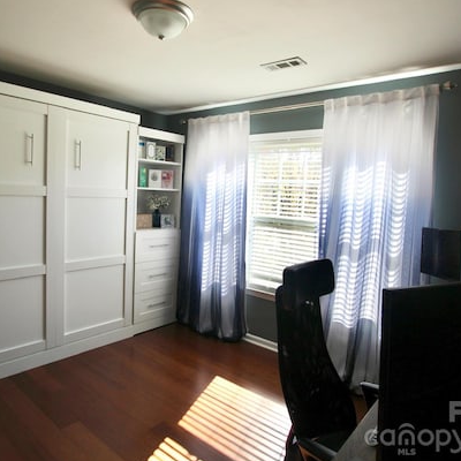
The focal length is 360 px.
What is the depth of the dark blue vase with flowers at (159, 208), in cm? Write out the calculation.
Endpoints: (159, 194), (159, 227)
Physical size: about 38.2 cm
Size in the image = 227 - 194 = 33 px
Depth = focal length * physical size / size in the image = 360 * 38.2 / 33 = 416.7 cm
